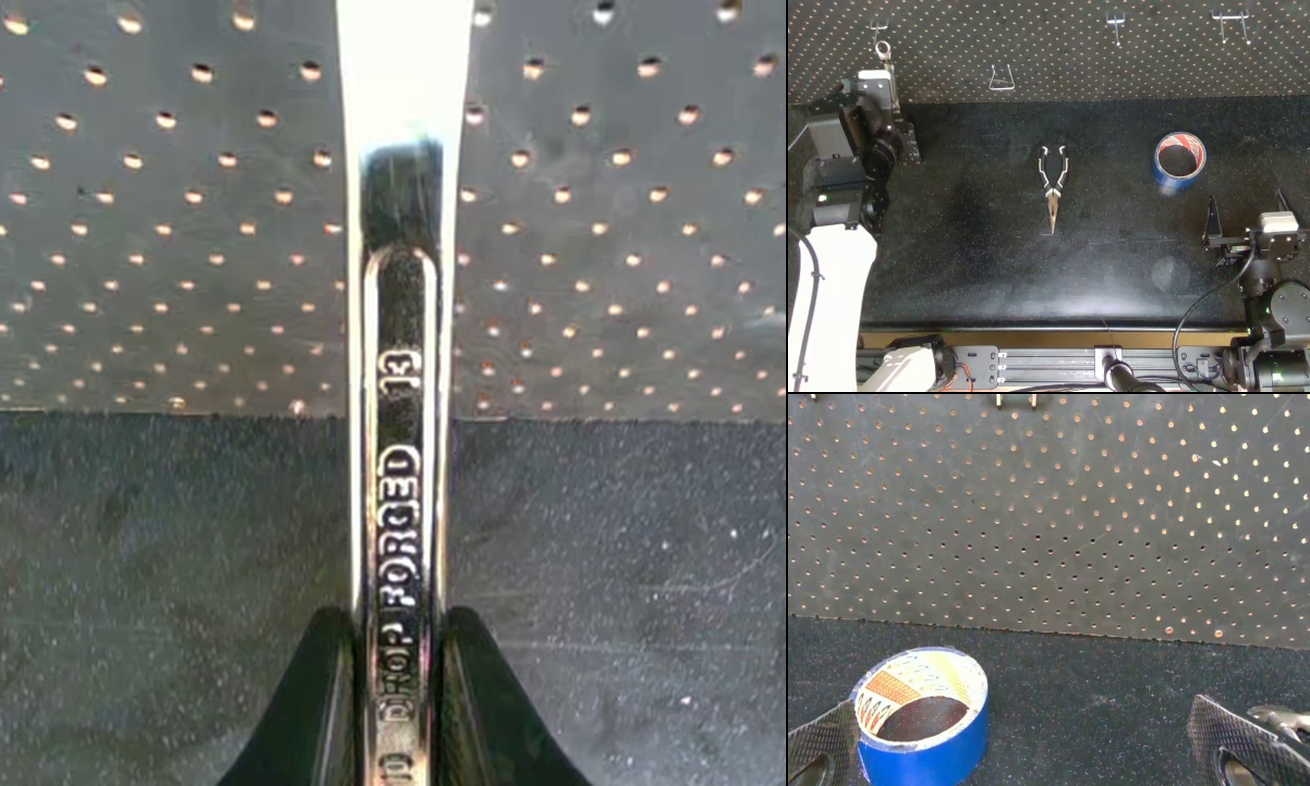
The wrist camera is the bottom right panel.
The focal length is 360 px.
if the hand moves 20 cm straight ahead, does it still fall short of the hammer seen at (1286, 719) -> no
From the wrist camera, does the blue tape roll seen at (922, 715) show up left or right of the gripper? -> left
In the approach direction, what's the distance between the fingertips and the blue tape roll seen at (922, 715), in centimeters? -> about 12.6 cm
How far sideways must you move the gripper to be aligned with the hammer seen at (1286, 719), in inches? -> 8.0 in right
